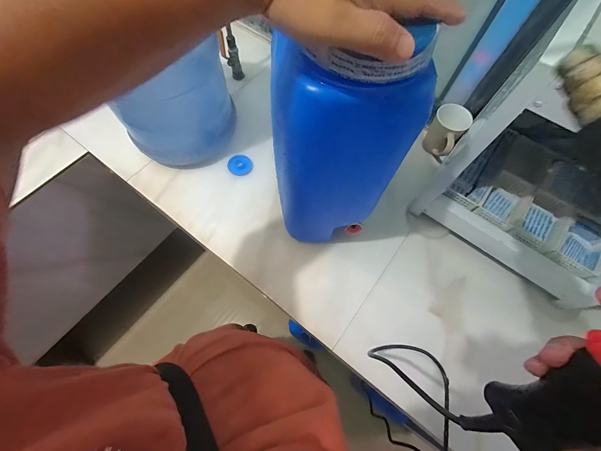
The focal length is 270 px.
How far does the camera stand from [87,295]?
103.9 cm

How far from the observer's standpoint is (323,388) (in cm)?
43.6

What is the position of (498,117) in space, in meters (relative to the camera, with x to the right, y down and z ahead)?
(0.270, -0.147, 0.364)

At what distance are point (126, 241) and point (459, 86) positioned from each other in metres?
1.288

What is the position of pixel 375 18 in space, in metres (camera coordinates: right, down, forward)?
(0.050, -0.138, 0.178)

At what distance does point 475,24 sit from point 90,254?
1.360 metres

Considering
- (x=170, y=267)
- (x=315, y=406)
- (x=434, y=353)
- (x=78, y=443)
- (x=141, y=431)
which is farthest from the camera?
(x=170, y=267)

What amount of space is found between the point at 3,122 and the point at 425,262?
62.3 centimetres

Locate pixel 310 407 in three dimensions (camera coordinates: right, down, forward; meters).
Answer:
(0.013, 0.251, 0.369)

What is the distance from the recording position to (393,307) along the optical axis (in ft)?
1.777

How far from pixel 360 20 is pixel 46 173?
2.705 feet

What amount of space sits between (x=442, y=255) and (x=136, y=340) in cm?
138.5

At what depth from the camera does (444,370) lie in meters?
0.495

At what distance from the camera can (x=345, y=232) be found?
1.803 feet

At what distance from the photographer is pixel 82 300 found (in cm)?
102.4

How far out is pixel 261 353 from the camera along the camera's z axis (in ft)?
1.285

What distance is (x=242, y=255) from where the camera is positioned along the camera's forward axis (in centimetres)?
57.0

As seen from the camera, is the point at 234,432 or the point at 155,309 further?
the point at 155,309

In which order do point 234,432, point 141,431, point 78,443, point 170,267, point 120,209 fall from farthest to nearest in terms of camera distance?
point 170,267, point 120,209, point 234,432, point 141,431, point 78,443

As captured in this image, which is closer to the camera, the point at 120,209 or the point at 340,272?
the point at 340,272

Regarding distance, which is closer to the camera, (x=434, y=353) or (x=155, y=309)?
(x=434, y=353)

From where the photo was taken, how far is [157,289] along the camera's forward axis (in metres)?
1.288

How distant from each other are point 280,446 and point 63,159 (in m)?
0.828
